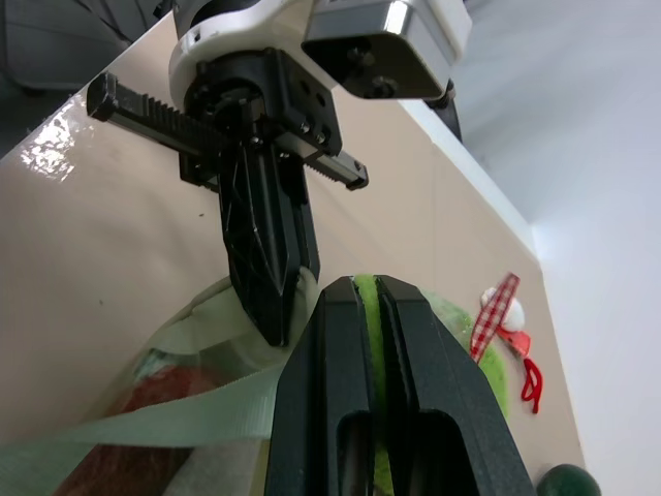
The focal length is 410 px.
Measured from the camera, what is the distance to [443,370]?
0.210ft

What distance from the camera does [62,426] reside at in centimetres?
17.4

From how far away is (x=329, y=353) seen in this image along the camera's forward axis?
67 millimetres

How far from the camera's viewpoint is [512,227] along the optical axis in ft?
2.575

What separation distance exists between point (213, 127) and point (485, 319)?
1.361 feet

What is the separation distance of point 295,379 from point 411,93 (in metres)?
0.100

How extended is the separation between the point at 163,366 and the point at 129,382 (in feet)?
0.068

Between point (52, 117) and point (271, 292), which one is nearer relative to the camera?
point (271, 292)

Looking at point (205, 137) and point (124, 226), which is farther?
point (124, 226)

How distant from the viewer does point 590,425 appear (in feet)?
1.921

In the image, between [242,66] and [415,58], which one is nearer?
[415,58]

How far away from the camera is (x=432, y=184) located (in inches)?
23.27

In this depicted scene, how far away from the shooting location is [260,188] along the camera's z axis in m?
0.145

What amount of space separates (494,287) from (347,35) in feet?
1.815

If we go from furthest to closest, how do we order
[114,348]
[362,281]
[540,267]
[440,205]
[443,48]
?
[540,267], [440,205], [114,348], [443,48], [362,281]

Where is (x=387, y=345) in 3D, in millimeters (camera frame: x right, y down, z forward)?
(12, 18, 74)

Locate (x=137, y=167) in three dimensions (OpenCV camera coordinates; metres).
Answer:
(-0.118, -0.051, 0.257)

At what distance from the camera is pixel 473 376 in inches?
2.55

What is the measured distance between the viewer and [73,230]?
0.700 feet

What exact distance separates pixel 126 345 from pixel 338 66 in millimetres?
170

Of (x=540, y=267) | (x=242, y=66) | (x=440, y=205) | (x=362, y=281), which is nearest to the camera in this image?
(x=362, y=281)

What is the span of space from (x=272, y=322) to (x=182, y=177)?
0.260ft

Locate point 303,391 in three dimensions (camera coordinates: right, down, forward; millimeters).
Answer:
(-3, 23, 64)
